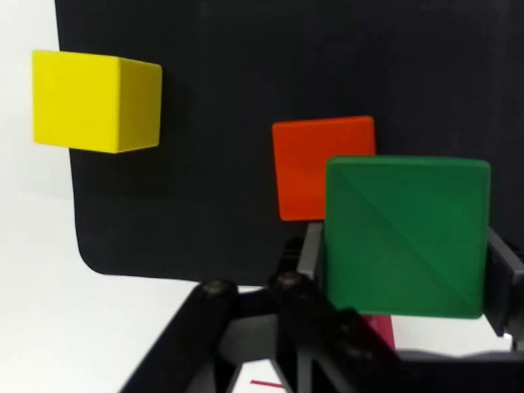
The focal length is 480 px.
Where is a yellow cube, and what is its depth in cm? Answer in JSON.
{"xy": [75, 100], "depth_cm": 25.0}
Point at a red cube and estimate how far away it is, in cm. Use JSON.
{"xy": [302, 169], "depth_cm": 24.0}
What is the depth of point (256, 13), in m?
0.280
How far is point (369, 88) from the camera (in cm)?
27.9
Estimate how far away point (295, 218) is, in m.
0.250
